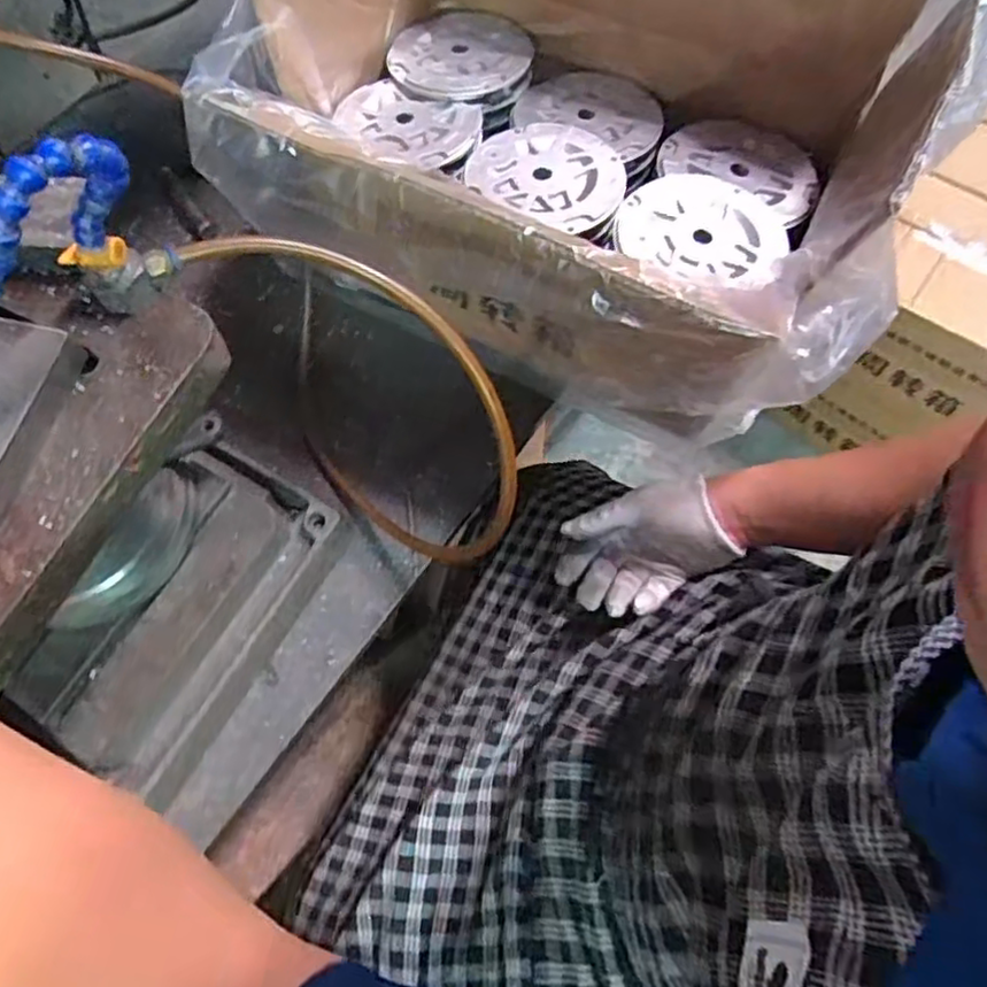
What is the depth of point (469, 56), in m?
0.729
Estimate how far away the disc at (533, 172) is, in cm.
66.1
